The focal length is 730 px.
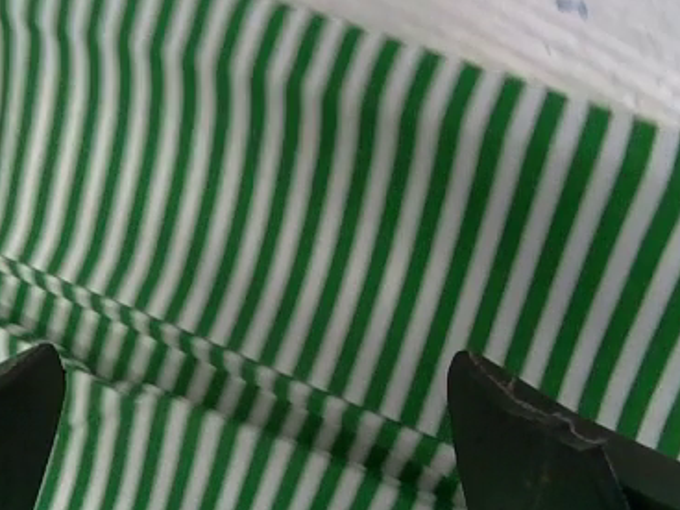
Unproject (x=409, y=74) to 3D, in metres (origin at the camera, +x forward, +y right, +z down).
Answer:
(0.180, 0.016, -0.044)

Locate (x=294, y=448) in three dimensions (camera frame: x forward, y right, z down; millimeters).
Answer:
(201, -13, 54)

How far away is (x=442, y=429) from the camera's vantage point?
0.189m

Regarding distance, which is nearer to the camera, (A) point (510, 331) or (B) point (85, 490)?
(A) point (510, 331)

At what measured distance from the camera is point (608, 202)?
17.3 cm

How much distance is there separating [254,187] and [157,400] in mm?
70

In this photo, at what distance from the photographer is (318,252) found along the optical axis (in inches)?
7.54

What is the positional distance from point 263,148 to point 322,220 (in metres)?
0.025

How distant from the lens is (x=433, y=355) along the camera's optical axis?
18.7cm

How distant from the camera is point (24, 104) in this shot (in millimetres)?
207

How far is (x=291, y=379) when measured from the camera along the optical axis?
19.8 centimetres

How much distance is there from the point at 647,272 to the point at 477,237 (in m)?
0.039

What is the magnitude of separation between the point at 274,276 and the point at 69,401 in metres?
0.080

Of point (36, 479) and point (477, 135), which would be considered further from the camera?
point (477, 135)

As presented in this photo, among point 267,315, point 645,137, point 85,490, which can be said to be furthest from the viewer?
point 85,490

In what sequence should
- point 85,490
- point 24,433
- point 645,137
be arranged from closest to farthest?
point 24,433 < point 645,137 < point 85,490

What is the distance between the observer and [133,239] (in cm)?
20.5

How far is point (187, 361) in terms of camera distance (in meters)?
0.206

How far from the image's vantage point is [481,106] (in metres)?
0.177

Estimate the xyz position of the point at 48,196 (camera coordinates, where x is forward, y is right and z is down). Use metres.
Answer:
(0.210, -0.087, -0.017)

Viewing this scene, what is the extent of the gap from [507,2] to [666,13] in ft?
0.112

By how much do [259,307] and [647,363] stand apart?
0.322 feet

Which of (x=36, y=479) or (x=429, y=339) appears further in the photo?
(x=429, y=339)
